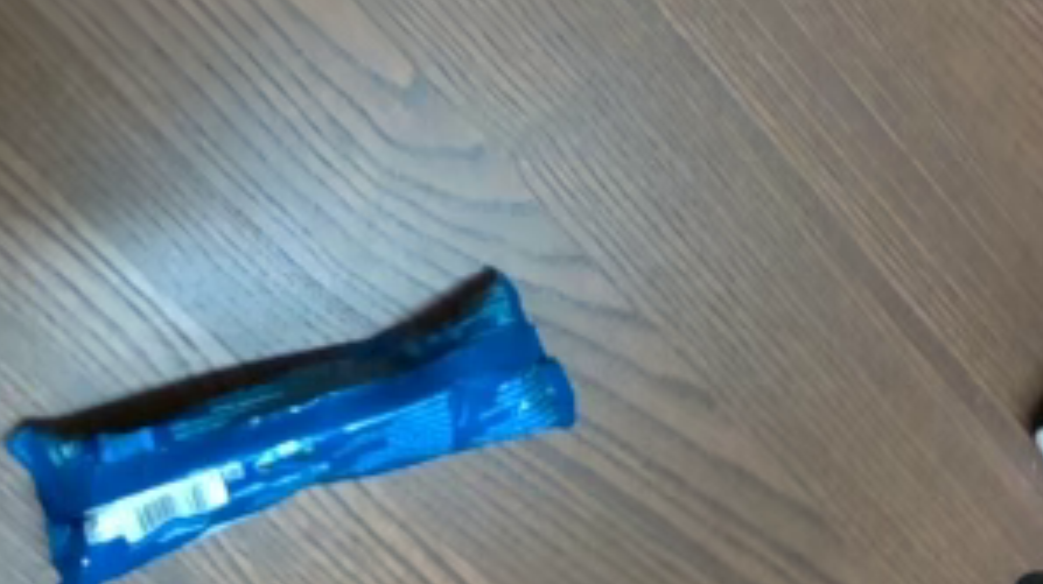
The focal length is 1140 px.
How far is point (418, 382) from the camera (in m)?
0.40
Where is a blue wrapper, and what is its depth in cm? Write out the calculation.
Position in the image: (453, 386)
Edges: (48, 514), (535, 340)
Size in pixels = √((535 - 48)² + (514 - 340)²) = 517 px
Physical size ≈ 18.0 cm
Distance = focal length × physical size / size in pixels = 1140 × 18.0 / 517 = 39.7 cm
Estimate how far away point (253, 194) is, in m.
0.41
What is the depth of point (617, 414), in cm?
45.9
